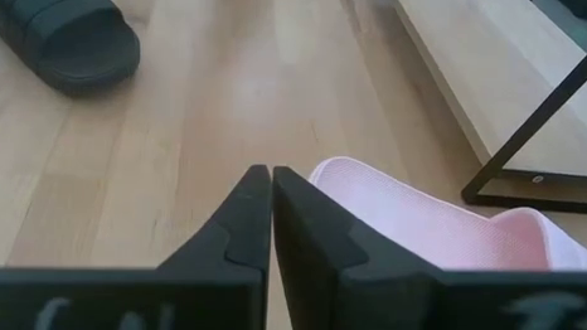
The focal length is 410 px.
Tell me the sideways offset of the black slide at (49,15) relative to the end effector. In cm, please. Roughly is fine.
Roughly 17 centimeters to the left for the black slide at (49,15).

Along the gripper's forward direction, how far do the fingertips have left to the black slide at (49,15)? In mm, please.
247 millimeters or so.

